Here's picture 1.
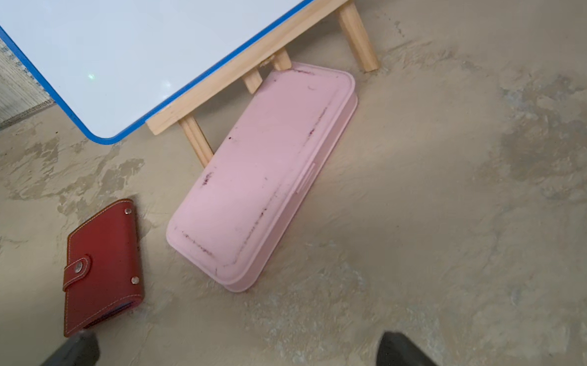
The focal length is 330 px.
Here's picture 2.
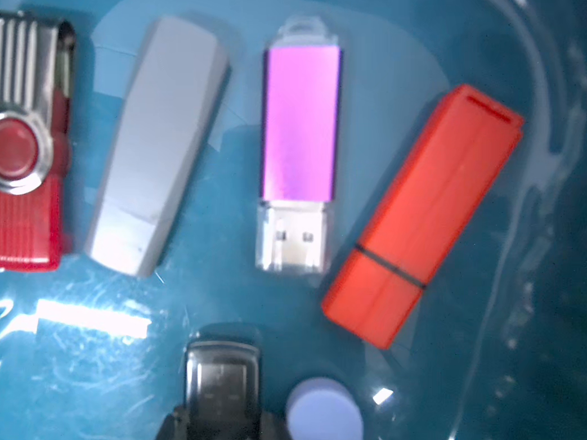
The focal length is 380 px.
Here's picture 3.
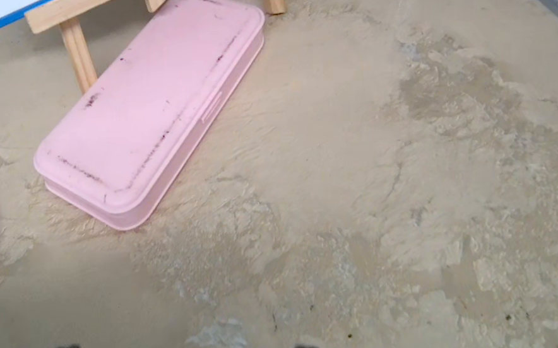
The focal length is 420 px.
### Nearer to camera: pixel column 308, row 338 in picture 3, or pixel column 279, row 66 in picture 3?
Pixel column 308, row 338 in picture 3.

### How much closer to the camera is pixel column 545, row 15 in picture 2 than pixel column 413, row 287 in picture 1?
0.147 meters.

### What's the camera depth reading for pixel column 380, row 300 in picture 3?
0.256 meters.

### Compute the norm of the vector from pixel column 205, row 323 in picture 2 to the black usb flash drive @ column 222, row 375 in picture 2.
0.014 meters.

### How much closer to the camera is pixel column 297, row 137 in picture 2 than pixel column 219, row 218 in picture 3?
0.189 meters.

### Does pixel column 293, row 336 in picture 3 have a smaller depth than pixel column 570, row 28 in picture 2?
No.

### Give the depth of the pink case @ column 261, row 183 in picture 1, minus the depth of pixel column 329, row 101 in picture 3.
-0.057 meters.

